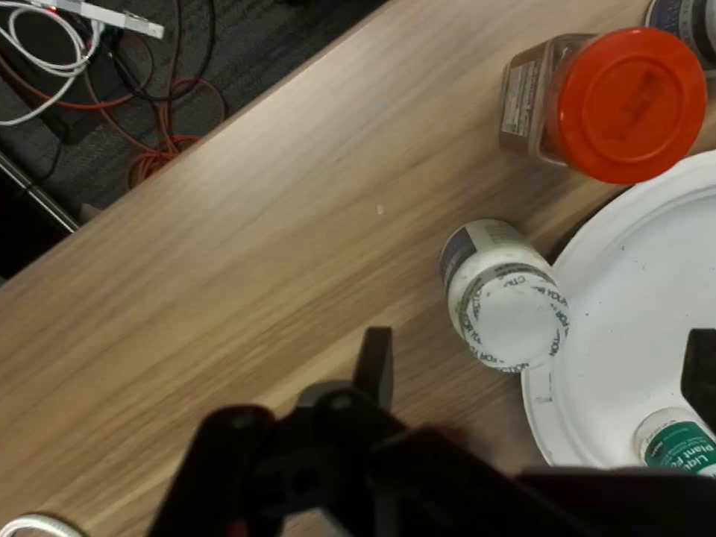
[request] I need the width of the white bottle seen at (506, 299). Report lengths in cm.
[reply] roughly 4.1 centimeters
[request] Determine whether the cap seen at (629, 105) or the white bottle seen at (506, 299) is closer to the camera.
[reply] the cap
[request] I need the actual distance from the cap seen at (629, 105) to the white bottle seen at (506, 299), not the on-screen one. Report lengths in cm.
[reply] roughly 7.6 centimeters
